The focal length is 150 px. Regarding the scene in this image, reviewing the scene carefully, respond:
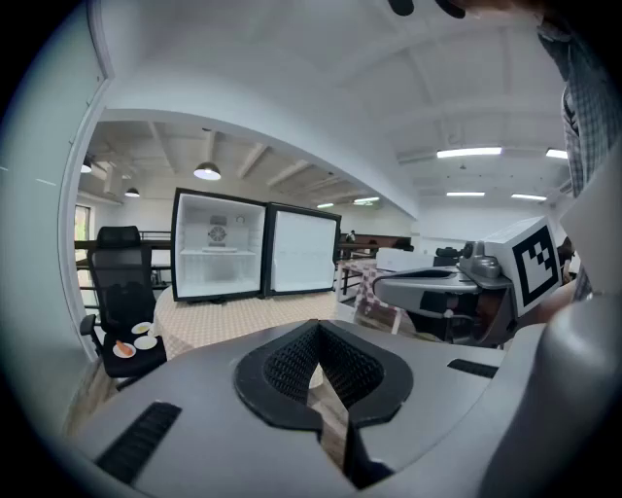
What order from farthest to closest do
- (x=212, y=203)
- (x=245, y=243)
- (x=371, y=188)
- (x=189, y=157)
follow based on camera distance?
(x=189, y=157) > (x=371, y=188) > (x=245, y=243) > (x=212, y=203)

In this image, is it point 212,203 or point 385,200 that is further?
point 385,200

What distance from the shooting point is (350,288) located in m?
2.72

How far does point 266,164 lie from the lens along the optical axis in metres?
4.03

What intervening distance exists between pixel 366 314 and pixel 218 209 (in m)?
2.19

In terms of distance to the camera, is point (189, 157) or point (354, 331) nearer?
point (354, 331)

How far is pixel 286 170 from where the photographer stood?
4.25 metres

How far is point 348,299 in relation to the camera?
232.7 cm

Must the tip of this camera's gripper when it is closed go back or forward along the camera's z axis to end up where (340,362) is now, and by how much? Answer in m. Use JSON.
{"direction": "back", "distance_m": 0.034}

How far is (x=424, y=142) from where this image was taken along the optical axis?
2.42m

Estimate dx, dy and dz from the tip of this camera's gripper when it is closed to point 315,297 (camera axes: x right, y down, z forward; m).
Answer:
(0.000, 0.223, 0.685)

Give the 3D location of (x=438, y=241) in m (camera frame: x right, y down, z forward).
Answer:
(4.686, -0.224, 4.545)

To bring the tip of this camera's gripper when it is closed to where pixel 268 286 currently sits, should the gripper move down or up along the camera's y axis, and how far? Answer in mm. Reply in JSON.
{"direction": "down", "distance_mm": 136}

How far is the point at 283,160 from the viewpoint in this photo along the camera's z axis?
3840mm

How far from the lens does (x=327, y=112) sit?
69.42 inches

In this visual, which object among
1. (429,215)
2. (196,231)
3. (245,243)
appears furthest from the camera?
(429,215)

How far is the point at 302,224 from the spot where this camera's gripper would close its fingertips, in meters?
0.66

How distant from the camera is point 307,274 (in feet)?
2.55

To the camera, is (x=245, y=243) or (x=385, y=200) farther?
(x=385, y=200)

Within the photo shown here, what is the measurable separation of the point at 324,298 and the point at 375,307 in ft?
4.96

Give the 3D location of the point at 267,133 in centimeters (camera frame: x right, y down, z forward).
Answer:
(-50.3, -124.3, 132.7)

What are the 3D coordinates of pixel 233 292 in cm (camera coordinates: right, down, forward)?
(-37.2, 20.7, 61.7)

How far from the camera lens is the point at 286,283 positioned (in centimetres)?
72.4

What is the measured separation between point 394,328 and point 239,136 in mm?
2759

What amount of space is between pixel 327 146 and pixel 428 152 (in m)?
2.87

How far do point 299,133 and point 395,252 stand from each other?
1852mm

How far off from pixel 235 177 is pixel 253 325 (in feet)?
17.81
